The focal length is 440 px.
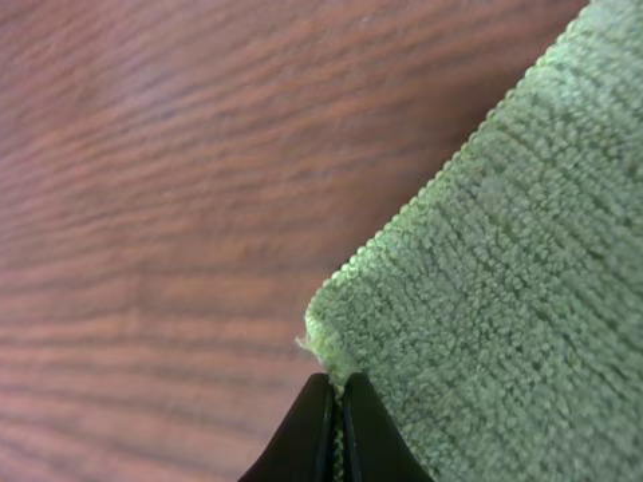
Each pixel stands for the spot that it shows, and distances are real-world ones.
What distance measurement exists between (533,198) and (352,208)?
4.0 centimetres

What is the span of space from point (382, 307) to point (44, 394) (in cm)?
14.4

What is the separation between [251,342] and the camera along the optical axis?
119 mm

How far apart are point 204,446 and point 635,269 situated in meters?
0.118

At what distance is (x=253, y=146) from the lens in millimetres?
117

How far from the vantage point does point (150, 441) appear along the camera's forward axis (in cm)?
13.9

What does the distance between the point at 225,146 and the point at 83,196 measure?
65 millimetres

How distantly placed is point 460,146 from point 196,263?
80mm

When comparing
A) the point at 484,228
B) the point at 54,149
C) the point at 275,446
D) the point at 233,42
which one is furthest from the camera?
the point at 54,149

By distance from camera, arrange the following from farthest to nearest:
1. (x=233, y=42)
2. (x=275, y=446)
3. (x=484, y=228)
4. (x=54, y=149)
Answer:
(x=54, y=149) → (x=233, y=42) → (x=484, y=228) → (x=275, y=446)

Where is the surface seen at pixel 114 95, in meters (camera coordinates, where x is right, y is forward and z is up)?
(-0.067, 0.143, 0.047)

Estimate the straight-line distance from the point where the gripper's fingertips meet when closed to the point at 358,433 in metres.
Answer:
0.029

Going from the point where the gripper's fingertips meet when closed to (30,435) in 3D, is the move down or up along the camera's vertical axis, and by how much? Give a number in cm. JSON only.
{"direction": "down", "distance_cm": 4.2}

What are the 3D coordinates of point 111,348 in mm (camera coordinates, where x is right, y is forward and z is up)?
(-70, 147, -36)

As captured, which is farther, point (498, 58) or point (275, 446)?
point (498, 58)

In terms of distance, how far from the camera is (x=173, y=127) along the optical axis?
0.131 metres

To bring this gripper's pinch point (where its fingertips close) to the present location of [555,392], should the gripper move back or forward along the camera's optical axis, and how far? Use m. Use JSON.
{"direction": "back", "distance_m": 0.017}

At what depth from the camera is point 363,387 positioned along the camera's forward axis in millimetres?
83

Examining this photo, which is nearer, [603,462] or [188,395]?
[603,462]

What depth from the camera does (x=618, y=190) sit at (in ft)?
0.242

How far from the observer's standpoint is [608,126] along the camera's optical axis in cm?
7.4

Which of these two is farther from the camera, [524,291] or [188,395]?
[188,395]

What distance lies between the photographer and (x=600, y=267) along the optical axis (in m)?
0.075

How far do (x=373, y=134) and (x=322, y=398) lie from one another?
0.058 meters

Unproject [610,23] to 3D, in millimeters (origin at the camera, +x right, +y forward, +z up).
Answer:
(51, 75, 39)

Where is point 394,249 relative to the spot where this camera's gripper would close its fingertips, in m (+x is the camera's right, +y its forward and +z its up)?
(0.014, 0.000, 0.032)

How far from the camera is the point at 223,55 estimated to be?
121mm
